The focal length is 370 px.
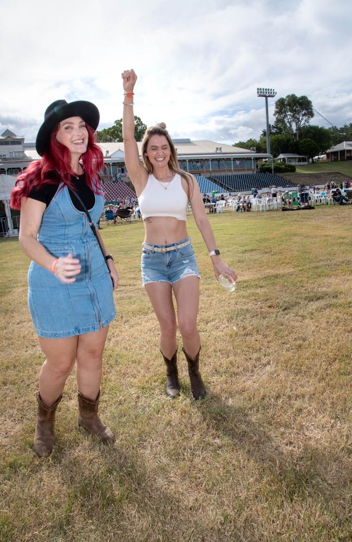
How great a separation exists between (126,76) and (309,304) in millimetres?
3626

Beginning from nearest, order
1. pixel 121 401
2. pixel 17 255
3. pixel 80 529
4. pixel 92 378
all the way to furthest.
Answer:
pixel 80 529 < pixel 92 378 < pixel 121 401 < pixel 17 255

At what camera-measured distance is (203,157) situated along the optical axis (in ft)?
163

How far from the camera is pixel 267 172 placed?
56125 mm

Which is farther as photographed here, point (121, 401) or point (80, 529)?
point (121, 401)

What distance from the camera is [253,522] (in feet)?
6.07

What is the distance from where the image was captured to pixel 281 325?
4.44 metres

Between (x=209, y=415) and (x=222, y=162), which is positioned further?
(x=222, y=162)

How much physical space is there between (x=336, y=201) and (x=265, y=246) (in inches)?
566

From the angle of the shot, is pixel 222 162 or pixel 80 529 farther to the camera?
pixel 222 162

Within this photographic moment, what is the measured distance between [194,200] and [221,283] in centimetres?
71

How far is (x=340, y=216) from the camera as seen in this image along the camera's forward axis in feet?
50.4

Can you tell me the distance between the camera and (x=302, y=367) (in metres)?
3.38

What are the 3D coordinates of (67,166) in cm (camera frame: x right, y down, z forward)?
(-63, -61, 216)

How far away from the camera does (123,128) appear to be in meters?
3.05

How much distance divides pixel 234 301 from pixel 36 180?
12.9 ft

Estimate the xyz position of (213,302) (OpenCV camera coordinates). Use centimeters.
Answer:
(55, 47, 549)

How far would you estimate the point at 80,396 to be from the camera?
257 centimetres

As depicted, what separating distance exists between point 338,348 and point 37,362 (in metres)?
3.09

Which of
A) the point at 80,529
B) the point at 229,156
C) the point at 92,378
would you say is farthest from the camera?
the point at 229,156

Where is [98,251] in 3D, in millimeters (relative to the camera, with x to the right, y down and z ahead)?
(-483, -120, 2318)

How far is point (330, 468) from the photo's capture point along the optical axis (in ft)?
7.16

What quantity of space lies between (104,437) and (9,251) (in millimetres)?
11591
